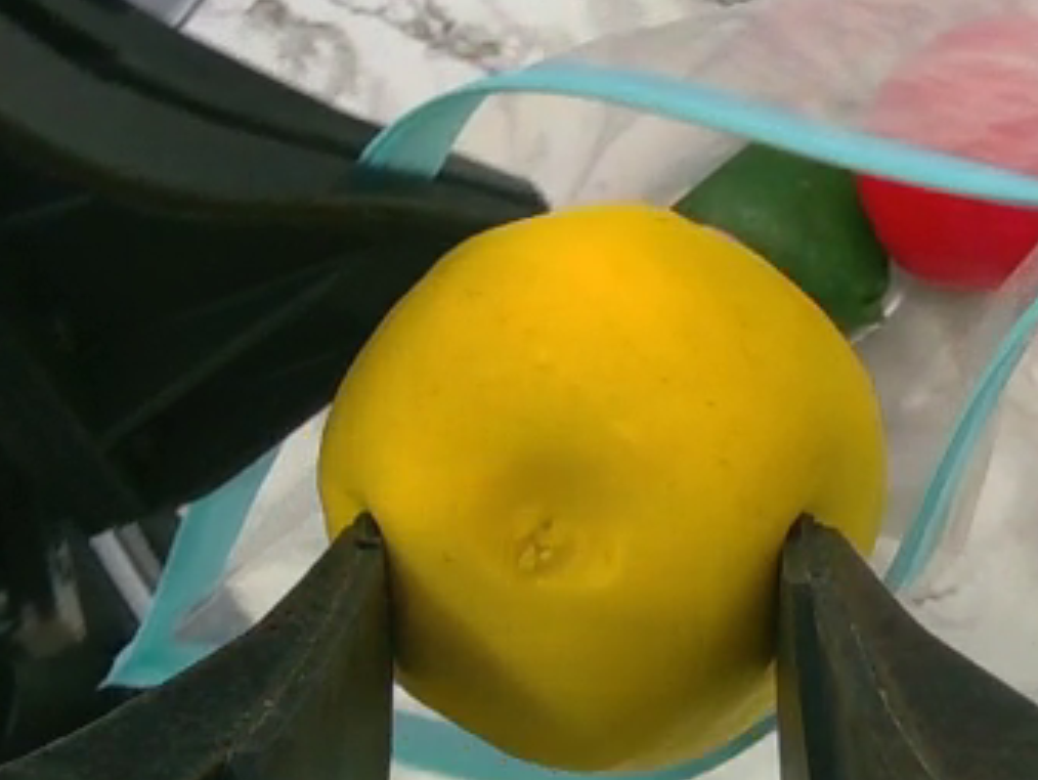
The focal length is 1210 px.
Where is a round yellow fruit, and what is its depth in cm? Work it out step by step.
Position in the image: (588, 428)
Edge pixels: (449, 718), (739, 247)
Span in the image = √((739 − 449)² + (718 − 247)²) = 553 px
True span ≈ 6.6 cm
Distance from the camera = focal length × true span / span in the image = 1210 × 6.6 / 553 = 14.4 cm
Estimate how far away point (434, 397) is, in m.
0.136
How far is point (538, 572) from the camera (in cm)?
13.2
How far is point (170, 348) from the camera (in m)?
0.169
